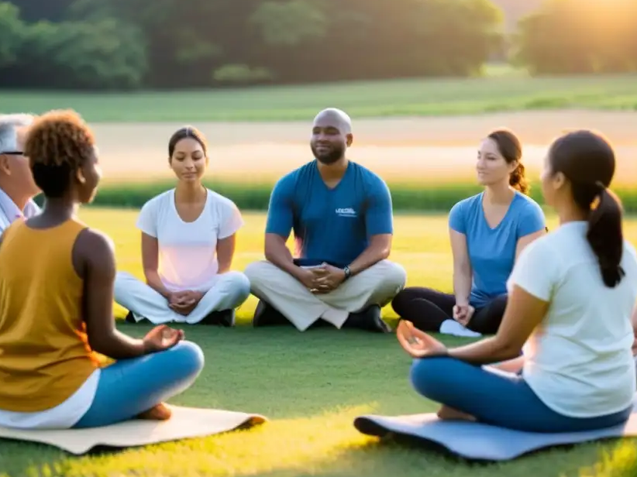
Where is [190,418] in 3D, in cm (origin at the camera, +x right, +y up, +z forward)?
(-48, -67, 397)

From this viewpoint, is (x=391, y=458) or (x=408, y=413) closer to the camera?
(x=391, y=458)

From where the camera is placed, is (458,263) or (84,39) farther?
(84,39)

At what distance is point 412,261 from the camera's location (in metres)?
9.36

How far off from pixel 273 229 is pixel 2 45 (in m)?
16.6

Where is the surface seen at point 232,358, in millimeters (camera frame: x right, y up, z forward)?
(-461, -639, 5659)

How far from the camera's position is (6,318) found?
3.61 m

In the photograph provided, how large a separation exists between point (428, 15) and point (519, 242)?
17858 millimetres

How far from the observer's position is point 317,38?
23005 millimetres

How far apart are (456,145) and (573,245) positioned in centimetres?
1236

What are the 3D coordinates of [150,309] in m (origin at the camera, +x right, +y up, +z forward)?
(-1.05, -0.44, 6.65)

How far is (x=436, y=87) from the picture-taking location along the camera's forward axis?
72.0 ft

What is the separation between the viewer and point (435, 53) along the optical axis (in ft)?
76.4

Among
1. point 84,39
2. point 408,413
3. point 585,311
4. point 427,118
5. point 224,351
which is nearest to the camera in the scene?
point 585,311

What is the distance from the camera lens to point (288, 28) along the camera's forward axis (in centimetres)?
2279

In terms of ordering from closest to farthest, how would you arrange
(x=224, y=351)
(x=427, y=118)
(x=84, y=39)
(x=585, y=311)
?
1. (x=585, y=311)
2. (x=224, y=351)
3. (x=427, y=118)
4. (x=84, y=39)

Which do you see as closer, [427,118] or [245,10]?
[427,118]

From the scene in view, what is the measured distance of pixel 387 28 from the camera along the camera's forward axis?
23.4m

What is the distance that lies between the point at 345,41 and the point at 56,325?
20.2 m

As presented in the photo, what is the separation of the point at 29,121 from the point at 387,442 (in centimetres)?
234

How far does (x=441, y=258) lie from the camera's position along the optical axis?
952 centimetres

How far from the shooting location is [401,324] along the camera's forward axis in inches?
141

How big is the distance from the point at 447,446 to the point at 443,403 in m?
0.28
